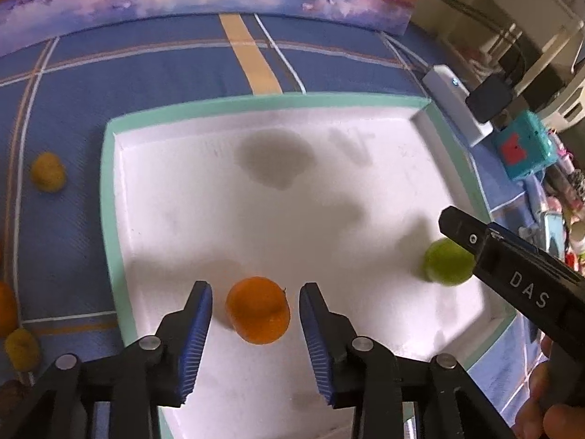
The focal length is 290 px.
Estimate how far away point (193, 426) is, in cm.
13.0
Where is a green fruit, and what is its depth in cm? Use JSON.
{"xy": [448, 265], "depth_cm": 16.6}
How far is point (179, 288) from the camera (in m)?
0.16
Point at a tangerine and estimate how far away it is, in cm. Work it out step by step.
Position in the image: (257, 305)
Edges: (229, 319), (287, 301)
Size in the image = sqrt((287 - 229)**2 + (319 - 301)**2) = 61 px
Physical size ~ 2.9 cm
Distance from the camera = focal length * physical size / size in the image = 290 * 2.9 / 61 = 13.8 cm
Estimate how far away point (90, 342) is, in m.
0.14
